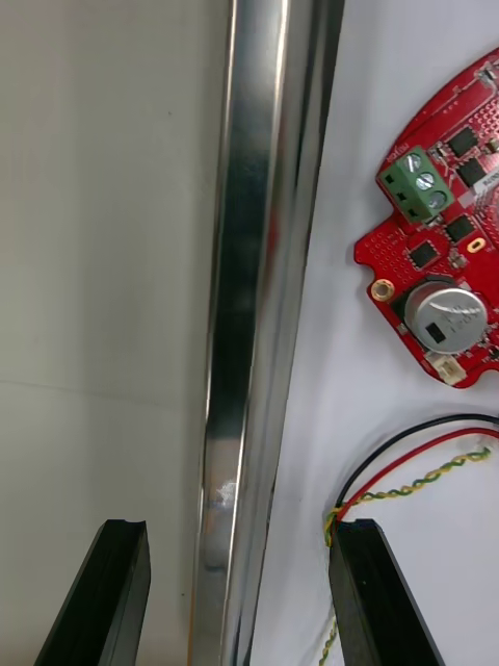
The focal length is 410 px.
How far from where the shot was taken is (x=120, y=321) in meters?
0.131

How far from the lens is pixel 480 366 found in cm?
11.2

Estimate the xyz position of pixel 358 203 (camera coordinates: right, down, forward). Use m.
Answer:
(0.032, -0.035, 0.110)

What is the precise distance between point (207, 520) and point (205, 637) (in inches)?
2.02

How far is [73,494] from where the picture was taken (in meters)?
0.160

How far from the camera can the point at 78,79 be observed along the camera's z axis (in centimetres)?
10.7

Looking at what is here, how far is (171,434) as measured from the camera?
0.477 feet

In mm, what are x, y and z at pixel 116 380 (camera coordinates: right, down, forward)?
(-42, 16, 139)

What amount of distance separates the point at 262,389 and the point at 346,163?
6.3cm

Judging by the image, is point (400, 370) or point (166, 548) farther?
point (166, 548)

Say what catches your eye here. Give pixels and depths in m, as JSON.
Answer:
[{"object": "round red circuit board", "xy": [447, 239], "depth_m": 0.106}]

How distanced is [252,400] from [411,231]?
0.197 feet

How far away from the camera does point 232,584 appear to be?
0.415 feet

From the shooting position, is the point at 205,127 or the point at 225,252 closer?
the point at 225,252

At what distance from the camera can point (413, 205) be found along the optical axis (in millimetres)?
97

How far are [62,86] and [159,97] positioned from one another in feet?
0.086

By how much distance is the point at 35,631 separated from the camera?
0.635 ft

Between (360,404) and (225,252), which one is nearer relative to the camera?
(225,252)
